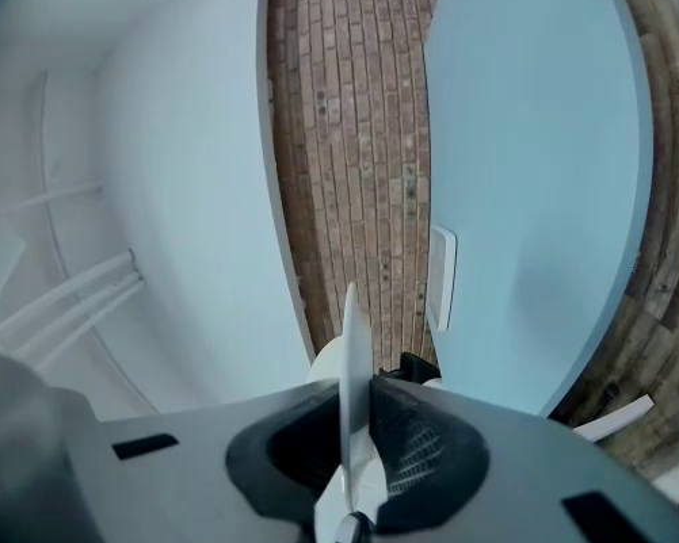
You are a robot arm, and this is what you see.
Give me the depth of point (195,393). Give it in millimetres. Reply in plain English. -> I'd estimate 1947mm.
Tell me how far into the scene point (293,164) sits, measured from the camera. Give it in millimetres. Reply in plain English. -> 894mm, roughly.
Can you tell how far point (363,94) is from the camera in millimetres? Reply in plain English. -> It's about 702mm away.
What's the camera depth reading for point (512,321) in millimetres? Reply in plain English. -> About 229mm from the camera.
